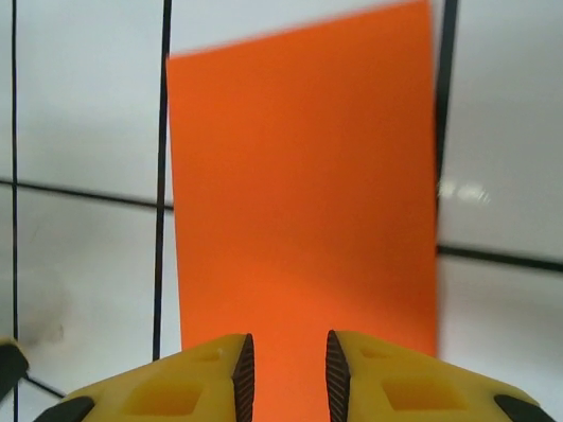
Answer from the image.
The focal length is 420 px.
1. The point at (55, 32) to the point at (206, 404), how far (centimetres)? Tell me briefly.
Around 18.7 centimetres, point to point.
2. How far away does the point at (206, 404) sit from the point where this was shot (centimetres)? Tell me briefly.
Roughly 6.3 centimetres.
3. Tell me how far it is between the point at (38, 420) and the point at (196, 44). (in centimetres) Tell me briefly.
Straight line: 12.5 centimetres.
4. Which object lies further away from the lens, the point at (156, 134) or the point at (38, 420)? Tell me briefly.
Probably the point at (156, 134).
5. the depth at the point at (55, 32) (centimetres)? Tell me briefly.
Roughly 18.4 centimetres from the viewpoint.
6. Guess how far the point at (59, 318) is from the lens. (in centimetres) Tell me briefly.
Roughly 20.0 centimetres.
7. What's the camera's distance to the point at (196, 44) (centimetres)? Tell me briefly.
14.7 centimetres, roughly.
